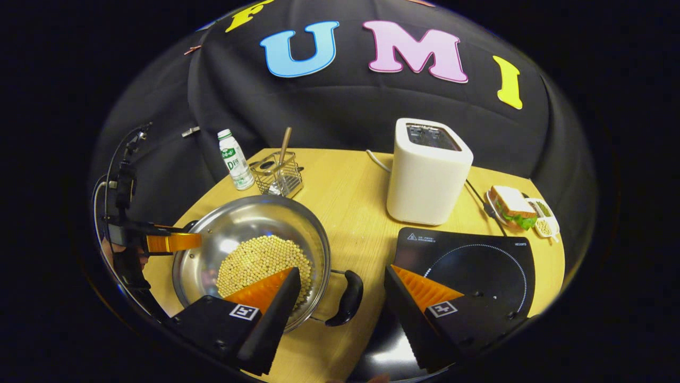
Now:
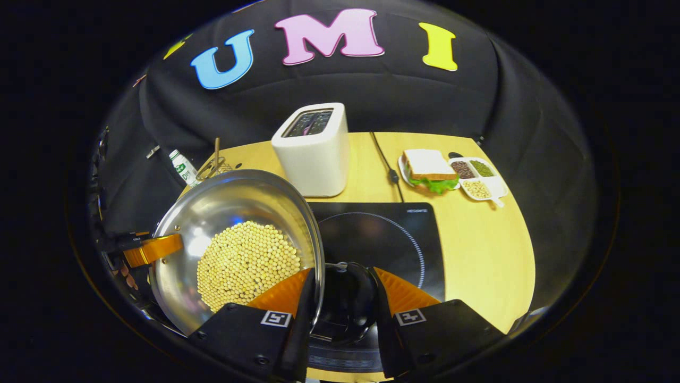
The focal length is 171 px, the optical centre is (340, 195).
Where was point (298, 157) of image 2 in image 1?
[427, 172]
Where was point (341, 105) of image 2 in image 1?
[446, 126]
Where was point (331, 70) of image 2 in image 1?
[414, 87]
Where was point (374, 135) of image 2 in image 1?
hidden
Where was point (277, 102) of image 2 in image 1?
[352, 109]
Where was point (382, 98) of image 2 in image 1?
[459, 126]
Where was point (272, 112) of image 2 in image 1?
[344, 119]
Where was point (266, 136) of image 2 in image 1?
[329, 144]
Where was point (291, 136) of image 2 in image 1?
[424, 144]
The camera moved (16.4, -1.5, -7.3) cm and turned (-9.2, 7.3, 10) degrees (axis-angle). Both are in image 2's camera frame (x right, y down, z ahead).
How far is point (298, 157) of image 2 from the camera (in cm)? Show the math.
Match in image 1: (427, 172)
Lens distortion: too large to triangulate
Depth: about 29.0 cm
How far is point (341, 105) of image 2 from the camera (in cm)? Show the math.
Match in image 1: (446, 126)
Lens distortion: too large to triangulate
Depth: about 36.0 cm
